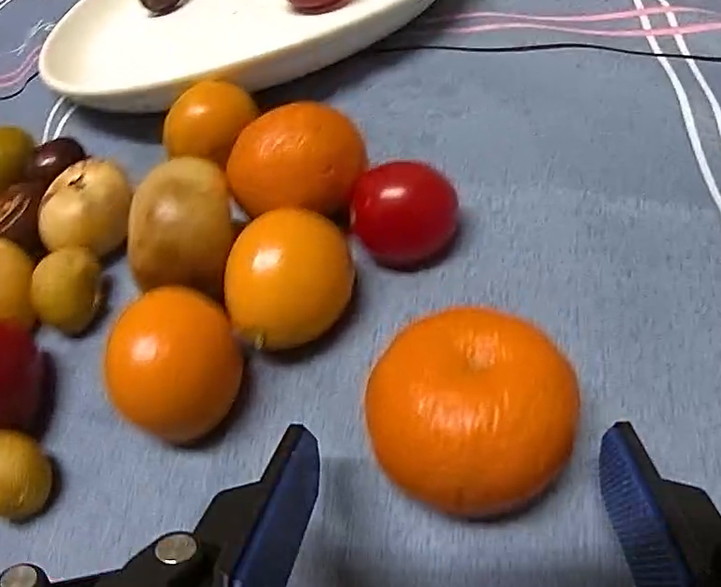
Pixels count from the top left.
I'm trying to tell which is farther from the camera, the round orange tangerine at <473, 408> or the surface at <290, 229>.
the surface at <290, 229>

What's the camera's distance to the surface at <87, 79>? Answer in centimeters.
about 28.5 centimeters

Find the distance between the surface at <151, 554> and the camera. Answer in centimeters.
about 7.6 centimeters

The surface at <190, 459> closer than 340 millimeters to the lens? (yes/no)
yes

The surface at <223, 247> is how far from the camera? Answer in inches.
about 6.1 inches

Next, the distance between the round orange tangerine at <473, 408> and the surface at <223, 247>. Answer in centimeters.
about 8.6 centimeters

